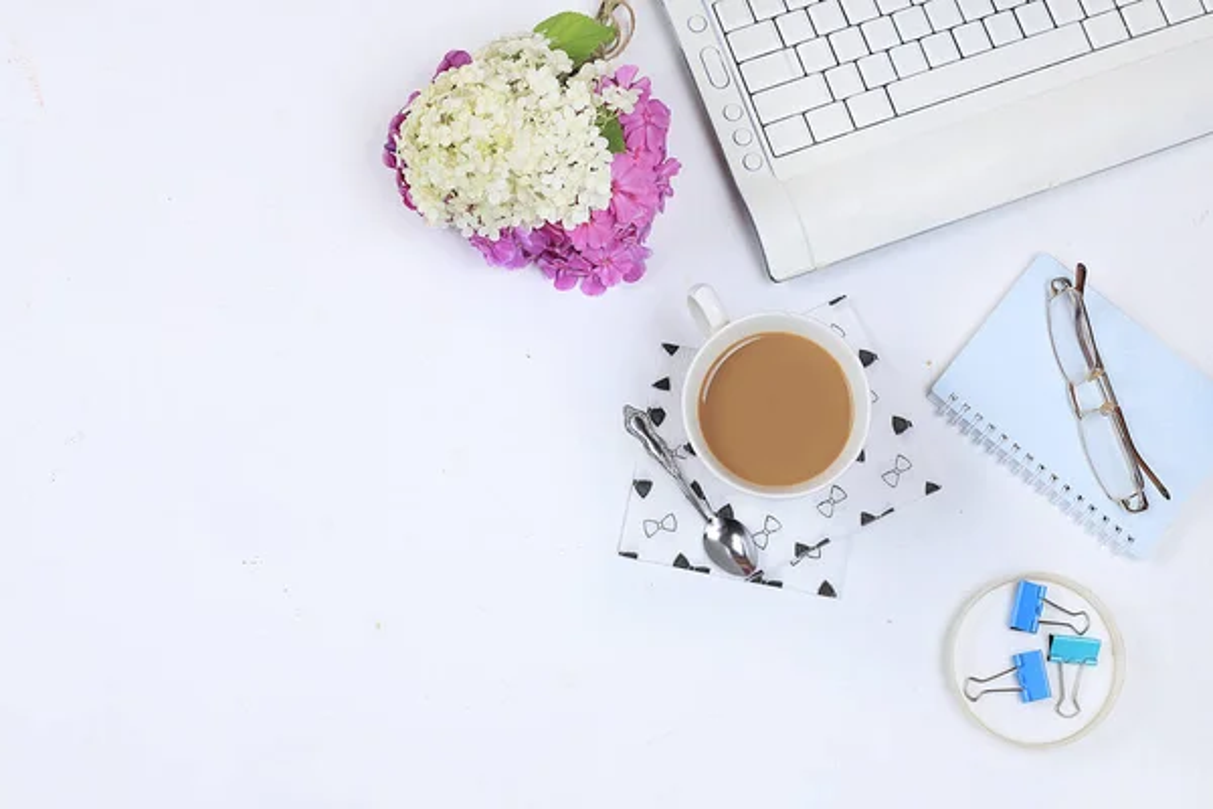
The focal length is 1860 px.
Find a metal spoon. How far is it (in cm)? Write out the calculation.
Pixel: (716, 526)
Edges: (625, 407), (753, 575)
Span in pixels = √((753 − 625)² + (575 − 407)²) = 211 px
Actual span ≈ 11.6 cm
Depth = focal length × actual span ÷ span in pixels = 1860 × 11.6 ÷ 211 = 102.3 cm
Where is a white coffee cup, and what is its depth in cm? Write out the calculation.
Pixel: (751, 328)
Edges: (688, 304), (850, 464)
Span in pixels = √((850 − 688)² + (464 − 304)²) = 228 px
Actual span ≈ 12.2 cm
Depth = focal length × actual span ÷ span in pixels = 1860 × 12.2 ÷ 228 = 99.5 cm
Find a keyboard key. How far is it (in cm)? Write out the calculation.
Pixel: (987, 67)
Edges: (890, 96), (1084, 35)
Span in pixels = √((1084 − 890)² + (96 − 35)²) = 203 px
Actual span ≈ 11.2 cm
Depth = focal length × actual span ÷ span in pixels = 1860 × 11.2 ÷ 203 = 102.6 cm
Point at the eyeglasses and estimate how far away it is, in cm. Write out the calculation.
Pixel: (1106, 413)
Edges: (1056, 278), (1135, 512)
Span in pixels = √((1135 − 1056)² + (512 − 278)²) = 247 px
Actual span ≈ 13.7 cm
Depth = focal length × actual span ÷ span in pixels = 1860 × 13.7 ÷ 247 = 103.2 cm
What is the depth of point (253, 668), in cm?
103.3
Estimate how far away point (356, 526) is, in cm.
103.8
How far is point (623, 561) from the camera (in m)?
1.034
